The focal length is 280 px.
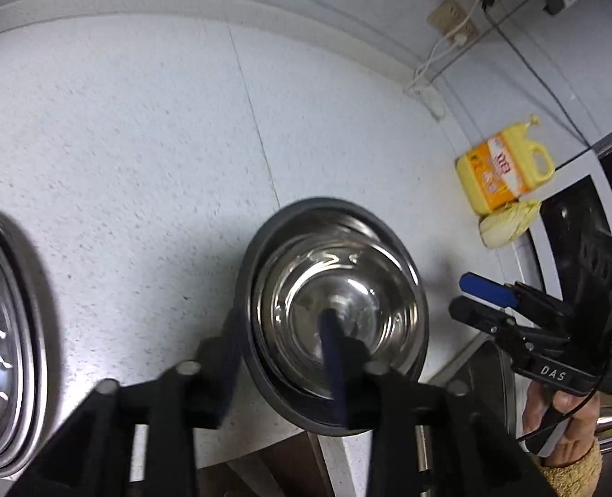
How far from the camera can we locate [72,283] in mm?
135

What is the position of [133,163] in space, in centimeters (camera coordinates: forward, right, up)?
(18.4, -13.8, 6.8)

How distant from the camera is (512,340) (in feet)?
0.46

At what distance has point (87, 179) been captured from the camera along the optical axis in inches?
6.28

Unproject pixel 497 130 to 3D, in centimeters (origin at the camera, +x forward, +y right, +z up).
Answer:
(48.0, 44.4, 26.2)

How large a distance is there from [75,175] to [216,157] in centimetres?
12.5

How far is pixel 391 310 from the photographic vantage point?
0.628 ft

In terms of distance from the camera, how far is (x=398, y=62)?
501mm

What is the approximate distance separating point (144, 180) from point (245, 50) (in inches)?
10.08

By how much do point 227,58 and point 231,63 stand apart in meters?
0.01

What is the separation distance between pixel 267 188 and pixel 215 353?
18.2 cm

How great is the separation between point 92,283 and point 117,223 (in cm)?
4.8

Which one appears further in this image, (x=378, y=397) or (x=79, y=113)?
(x=79, y=113)

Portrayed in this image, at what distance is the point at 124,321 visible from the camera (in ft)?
0.49

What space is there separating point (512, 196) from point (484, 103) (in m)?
0.25

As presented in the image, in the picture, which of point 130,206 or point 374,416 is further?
point 130,206

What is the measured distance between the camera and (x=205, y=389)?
7.3 cm

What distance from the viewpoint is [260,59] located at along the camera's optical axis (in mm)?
314

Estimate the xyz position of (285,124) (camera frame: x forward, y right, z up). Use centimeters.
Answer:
(28.8, -2.2, 13.8)

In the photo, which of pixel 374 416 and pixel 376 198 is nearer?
pixel 374 416

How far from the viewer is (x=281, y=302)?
6.60 inches

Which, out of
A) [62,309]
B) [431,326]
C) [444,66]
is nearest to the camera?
[62,309]

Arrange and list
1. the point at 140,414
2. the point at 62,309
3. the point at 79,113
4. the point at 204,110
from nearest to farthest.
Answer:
1. the point at 140,414
2. the point at 62,309
3. the point at 79,113
4. the point at 204,110
